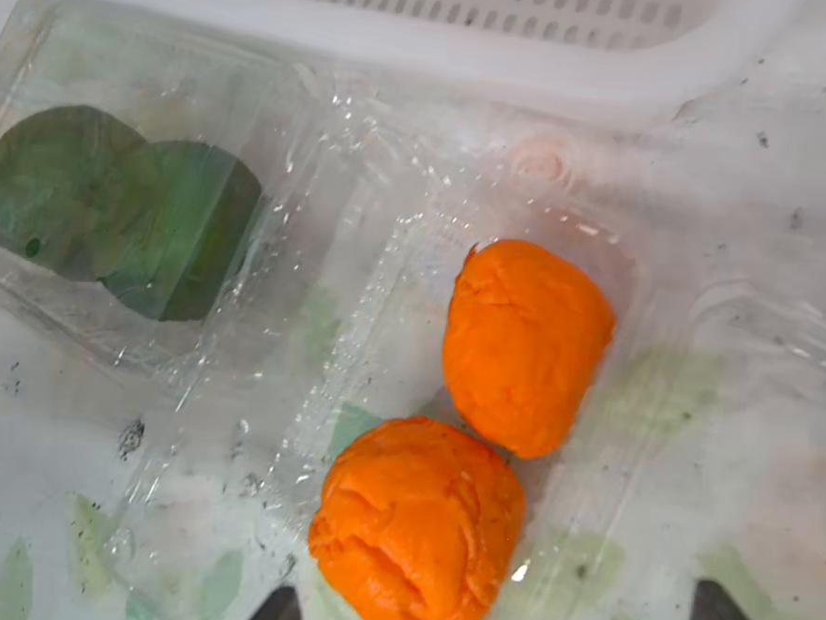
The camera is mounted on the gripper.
The orange @ (423, 498) measures 6.2 cm across.
